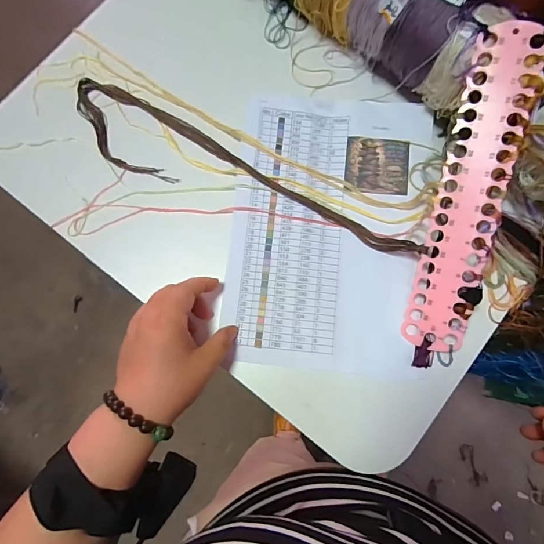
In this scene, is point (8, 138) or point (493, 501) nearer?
point (8, 138)

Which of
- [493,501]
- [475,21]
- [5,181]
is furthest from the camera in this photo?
[493,501]

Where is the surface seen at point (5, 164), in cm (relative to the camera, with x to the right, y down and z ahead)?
(-29.5, -11.8, 43.5)

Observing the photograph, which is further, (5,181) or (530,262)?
(5,181)

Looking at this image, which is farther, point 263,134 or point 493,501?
point 493,501

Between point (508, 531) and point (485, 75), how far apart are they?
1.38 meters

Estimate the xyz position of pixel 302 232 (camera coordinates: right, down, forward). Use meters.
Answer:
(0.033, -0.040, 0.398)

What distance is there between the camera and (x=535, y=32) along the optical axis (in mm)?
323

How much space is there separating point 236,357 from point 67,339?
4.053 feet

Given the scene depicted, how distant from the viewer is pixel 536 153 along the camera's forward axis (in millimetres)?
340

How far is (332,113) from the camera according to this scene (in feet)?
1.41

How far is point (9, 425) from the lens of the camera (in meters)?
1.35

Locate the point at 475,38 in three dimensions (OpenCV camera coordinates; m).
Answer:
(0.185, -0.209, 0.343)

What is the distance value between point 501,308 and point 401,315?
0.10 m

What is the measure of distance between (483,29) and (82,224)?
17.11 inches

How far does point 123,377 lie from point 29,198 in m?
0.25

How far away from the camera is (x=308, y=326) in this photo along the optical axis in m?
0.38

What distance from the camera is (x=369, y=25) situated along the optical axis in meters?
0.40

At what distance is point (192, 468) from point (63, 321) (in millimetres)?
1233

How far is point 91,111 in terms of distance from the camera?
0.45m

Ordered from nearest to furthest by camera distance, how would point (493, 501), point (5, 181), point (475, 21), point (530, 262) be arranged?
point (475, 21)
point (530, 262)
point (5, 181)
point (493, 501)

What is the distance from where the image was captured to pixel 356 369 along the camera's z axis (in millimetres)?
362

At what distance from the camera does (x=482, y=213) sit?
13.43 inches
